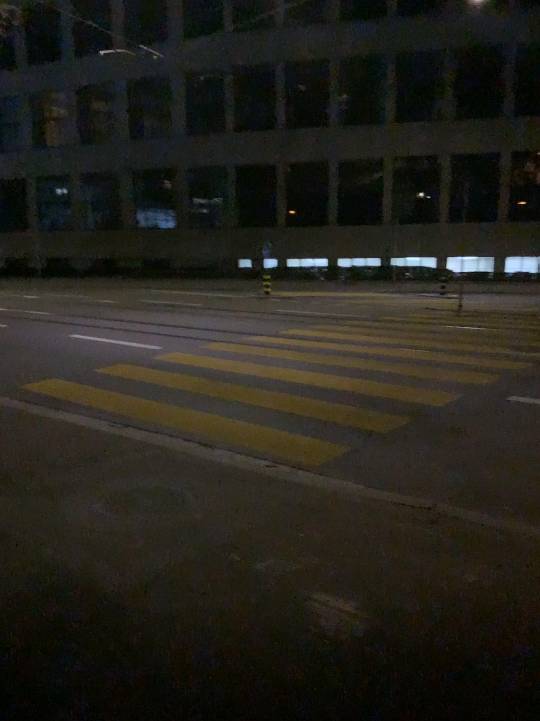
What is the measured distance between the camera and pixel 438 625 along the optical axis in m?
2.45

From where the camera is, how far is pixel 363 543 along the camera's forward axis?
3205 mm

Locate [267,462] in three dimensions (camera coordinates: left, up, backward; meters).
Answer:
(0.01, -0.87, -4.76)

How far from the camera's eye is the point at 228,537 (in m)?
3.32

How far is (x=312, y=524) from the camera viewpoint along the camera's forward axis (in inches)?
137

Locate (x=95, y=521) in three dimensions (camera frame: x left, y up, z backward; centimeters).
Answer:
(103, -100, -357)

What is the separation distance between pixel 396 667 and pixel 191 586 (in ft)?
3.41

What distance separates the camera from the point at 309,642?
2.37 meters

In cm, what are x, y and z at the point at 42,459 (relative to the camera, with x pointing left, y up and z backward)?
(177, -83, -468)

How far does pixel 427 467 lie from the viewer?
4473 mm

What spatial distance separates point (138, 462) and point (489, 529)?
105 inches

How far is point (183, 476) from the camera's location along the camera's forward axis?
441 centimetres

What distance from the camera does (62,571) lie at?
296cm

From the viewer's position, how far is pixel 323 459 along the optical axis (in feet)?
15.7

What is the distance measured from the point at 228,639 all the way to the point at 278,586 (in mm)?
453

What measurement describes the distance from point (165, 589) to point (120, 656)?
0.51 metres
